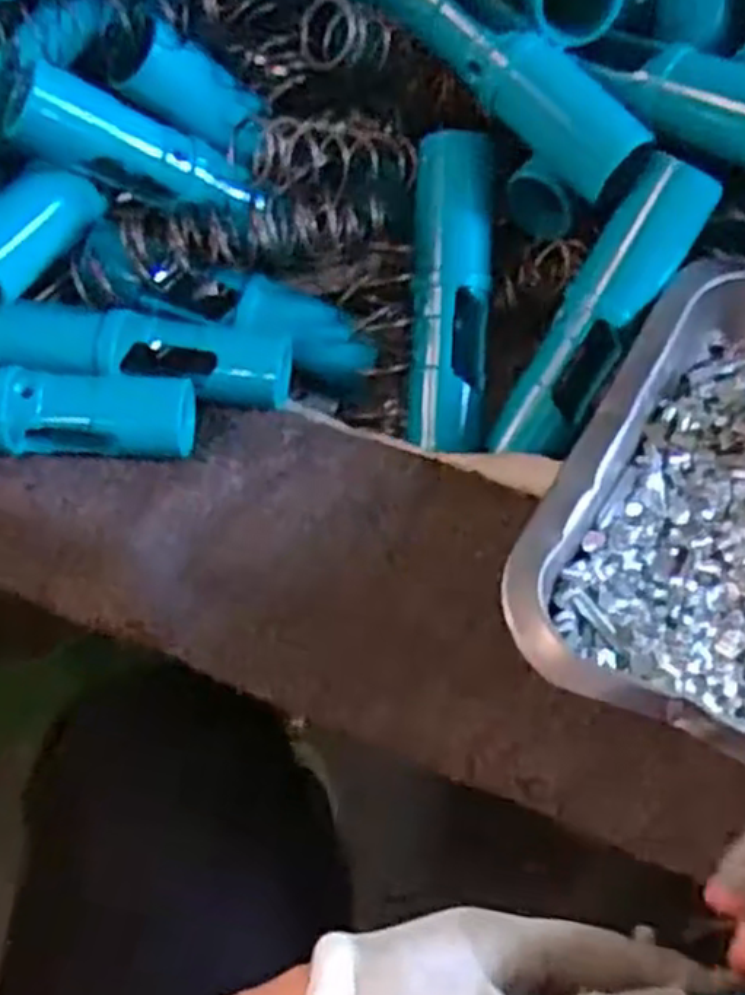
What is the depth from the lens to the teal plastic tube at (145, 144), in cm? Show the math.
Edges: (10, 96), (259, 199)
Real size parallel to the image plane ≈ 9.9 cm
Size in the image = √((259 - 10)² + (199 - 96)²) = 269 px
Focal length ≈ 990 px
Distance = focal length · real size / size in the image = 990 · 9.9 / 269 = 36.4 cm
